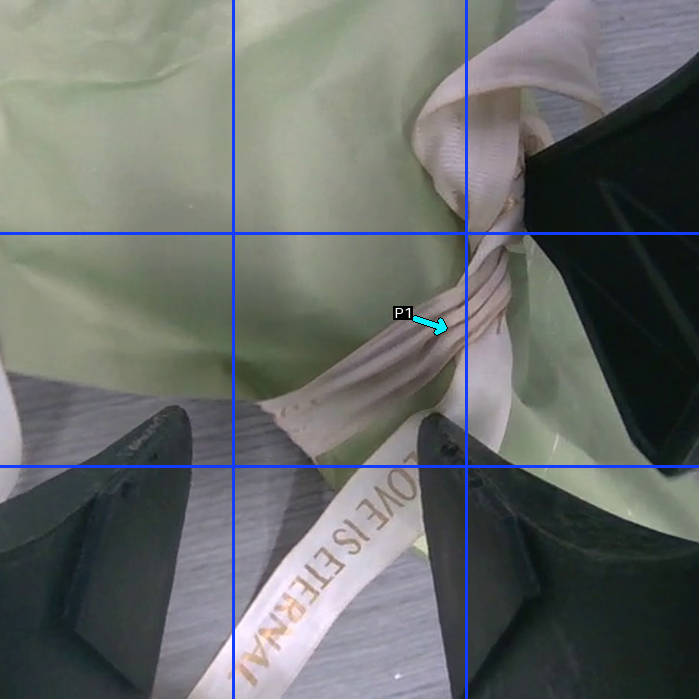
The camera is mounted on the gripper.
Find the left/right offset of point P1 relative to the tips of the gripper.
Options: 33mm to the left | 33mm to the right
33mm to the right

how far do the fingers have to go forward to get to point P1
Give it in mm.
15mm

